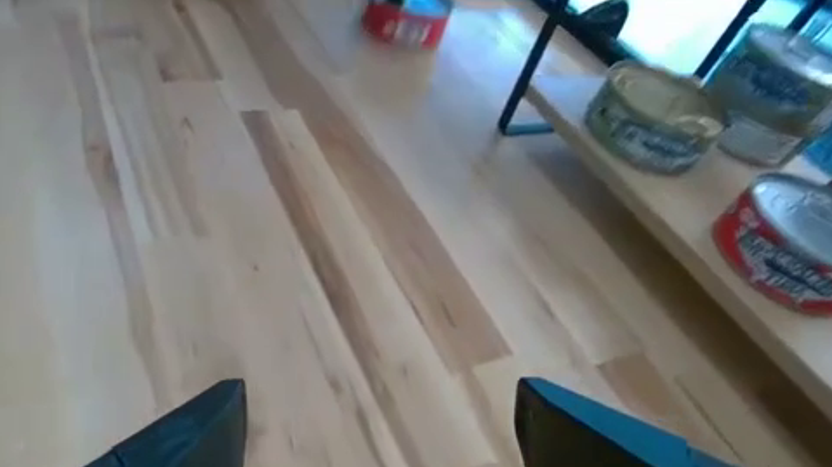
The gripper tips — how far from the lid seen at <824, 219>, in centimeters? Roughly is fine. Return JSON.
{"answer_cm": 34}
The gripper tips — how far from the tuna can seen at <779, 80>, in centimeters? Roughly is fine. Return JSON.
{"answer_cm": 42}
